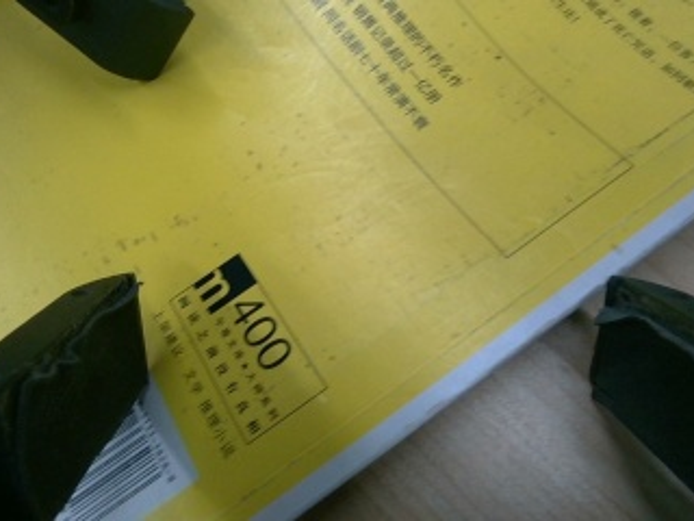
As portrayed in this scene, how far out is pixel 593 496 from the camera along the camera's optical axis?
0.09 m

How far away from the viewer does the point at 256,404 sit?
0.320 ft

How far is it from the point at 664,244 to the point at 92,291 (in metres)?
0.12

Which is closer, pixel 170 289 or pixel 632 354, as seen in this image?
pixel 632 354

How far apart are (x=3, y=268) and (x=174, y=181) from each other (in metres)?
0.04

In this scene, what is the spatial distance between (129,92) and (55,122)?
2.2 cm

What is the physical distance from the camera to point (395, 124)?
0.12 metres

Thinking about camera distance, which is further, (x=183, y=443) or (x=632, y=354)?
(x=183, y=443)

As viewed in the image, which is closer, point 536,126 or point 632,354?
point 632,354

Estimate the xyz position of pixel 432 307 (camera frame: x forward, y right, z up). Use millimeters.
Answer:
(100, 18, -10)

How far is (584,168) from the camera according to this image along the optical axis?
0.361 ft

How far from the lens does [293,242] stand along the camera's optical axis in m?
0.10

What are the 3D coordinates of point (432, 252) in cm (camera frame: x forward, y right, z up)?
(10.4, 1.9, 0.2)

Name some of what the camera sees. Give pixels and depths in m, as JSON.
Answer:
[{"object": "barcode", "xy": [124, 465], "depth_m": 0.096}]

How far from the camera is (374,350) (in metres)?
0.09

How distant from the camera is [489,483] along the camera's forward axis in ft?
0.31

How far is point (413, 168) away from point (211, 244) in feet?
0.16

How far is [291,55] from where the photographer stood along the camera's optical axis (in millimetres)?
115
